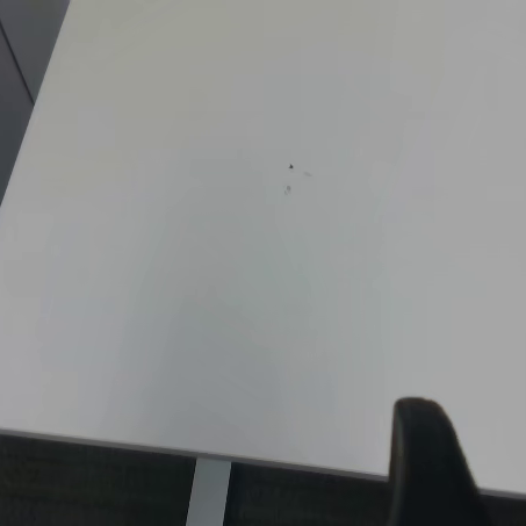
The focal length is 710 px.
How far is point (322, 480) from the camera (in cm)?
139.0
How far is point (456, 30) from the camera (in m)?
0.63
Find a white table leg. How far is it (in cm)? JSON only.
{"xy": [202, 511], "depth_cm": 135.1}
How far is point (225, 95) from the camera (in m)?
0.61
